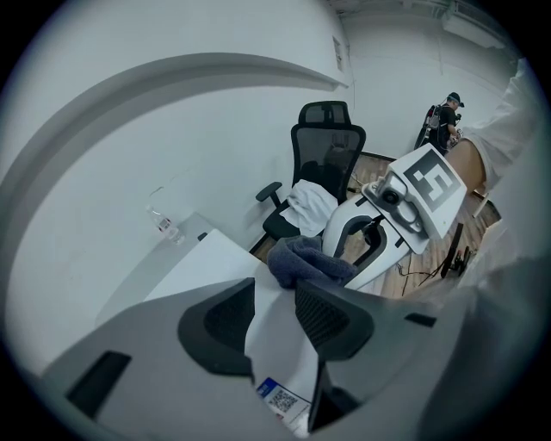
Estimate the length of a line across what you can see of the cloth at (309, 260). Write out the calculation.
Physical size ≈ 7.2 cm
Edge pixels: (267, 263), (341, 259)
Size in the image = √((341 − 267)² + (263 − 259)²) = 74 px
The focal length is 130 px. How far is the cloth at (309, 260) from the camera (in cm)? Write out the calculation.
Depth = focal length × physical size ÷ size in the image = 130 × 7.2 ÷ 74 = 12.6 cm
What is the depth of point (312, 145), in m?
0.854
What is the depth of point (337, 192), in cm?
89.0
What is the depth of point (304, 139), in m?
0.860
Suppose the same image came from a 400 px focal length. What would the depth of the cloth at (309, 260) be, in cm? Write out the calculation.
Depth = focal length × physical size ÷ size in the image = 400 × 7.2 ÷ 74 = 38.9 cm
